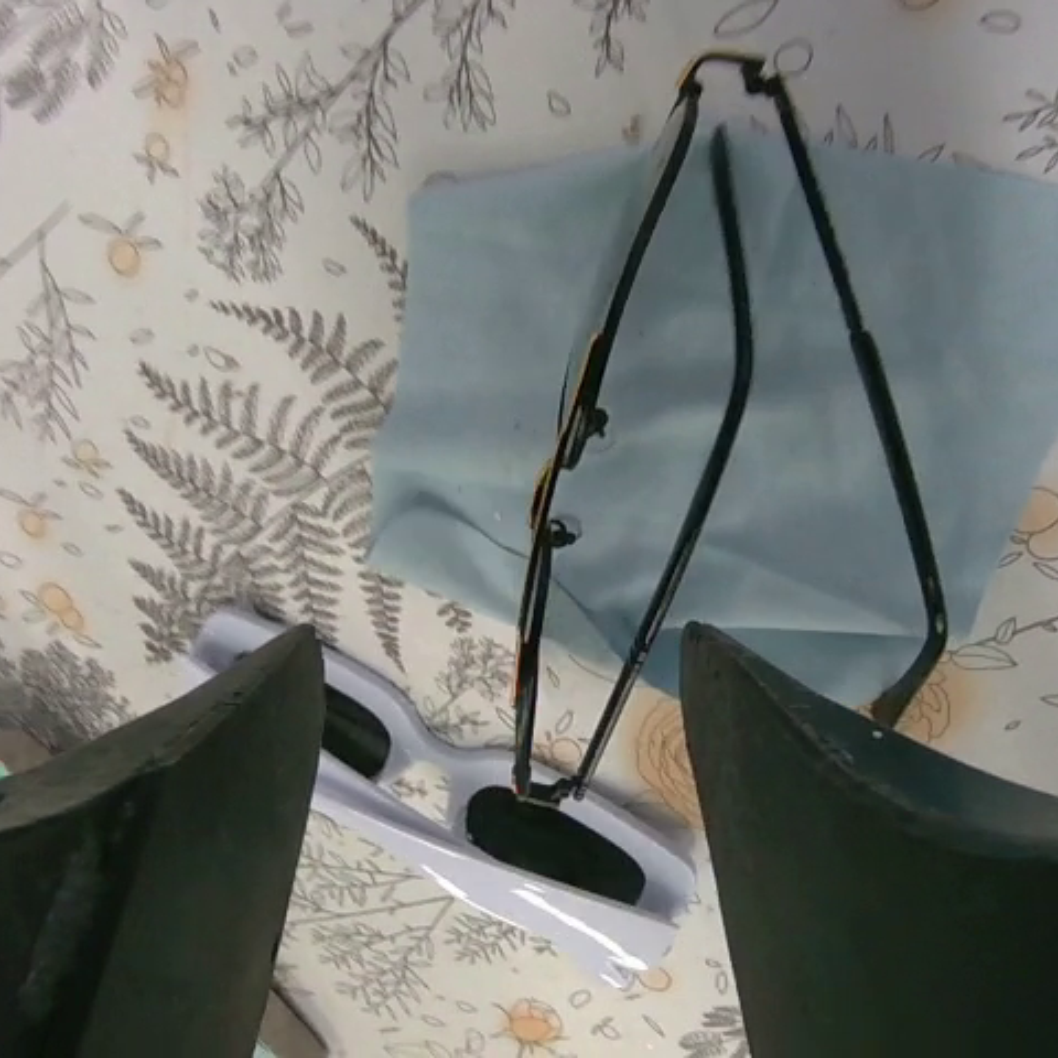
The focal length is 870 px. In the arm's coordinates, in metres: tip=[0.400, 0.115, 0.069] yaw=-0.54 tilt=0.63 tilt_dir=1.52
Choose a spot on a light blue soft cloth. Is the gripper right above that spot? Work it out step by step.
Light blue soft cloth: at (990, 276)
Spot straight below the gripper: (578, 548)
Gap right in the image: about 0.077 m
Gap up in the image: about 0.061 m
Image right, in the arm's axes = (cos(yaw), sin(yaw)) = (cos(-0.54), sin(-0.54)) = (0.858, -0.514)
Image up, in the arm's axes = (-sin(yaw), cos(yaw)) = (0.514, 0.858)
Move = gap right * image right + gap up * image up = 0.077 * (0.858, -0.514) + 0.061 * (0.514, 0.858) = (0.097, 0.013) m
Goal = tip + move = (0.400, 0.115) + (0.097, 0.013) = (0.497, 0.128) m
Length of the move = sqrt(0.097^2 + 0.013^2) = 0.098 m
Lined up (within 0.02 m)? 0.098 >= 0.02, so no
